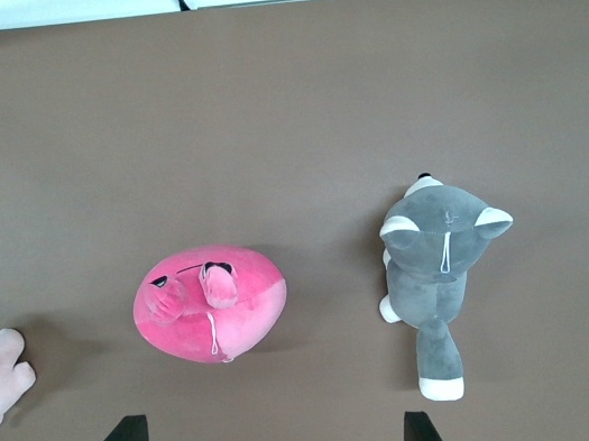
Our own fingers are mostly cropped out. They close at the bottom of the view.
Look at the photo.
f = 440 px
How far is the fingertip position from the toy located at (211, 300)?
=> 29.8cm
